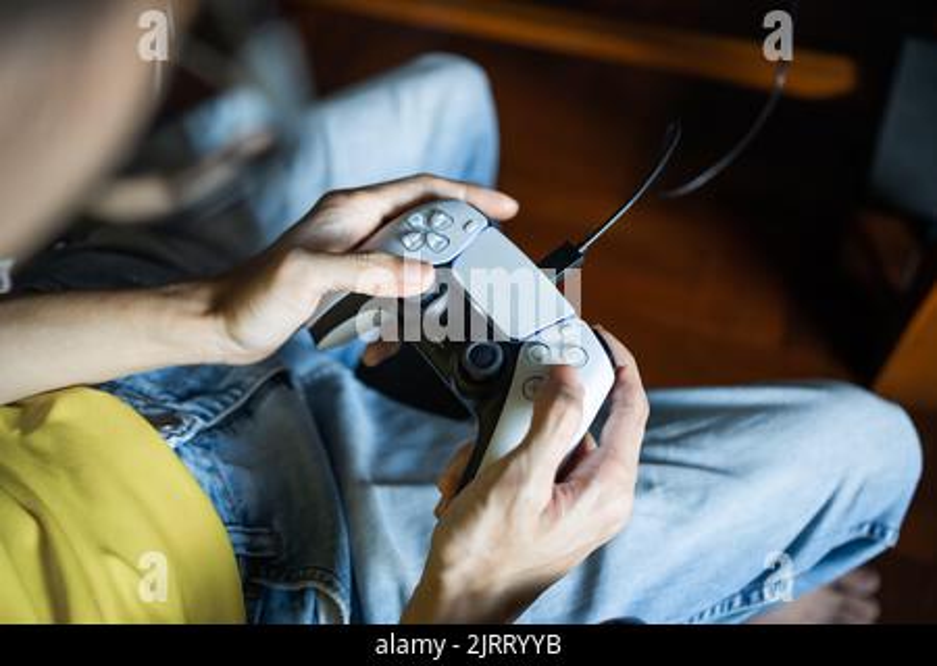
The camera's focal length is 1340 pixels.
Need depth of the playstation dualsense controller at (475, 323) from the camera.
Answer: Around 68cm
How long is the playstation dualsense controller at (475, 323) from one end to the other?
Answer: Around 14cm
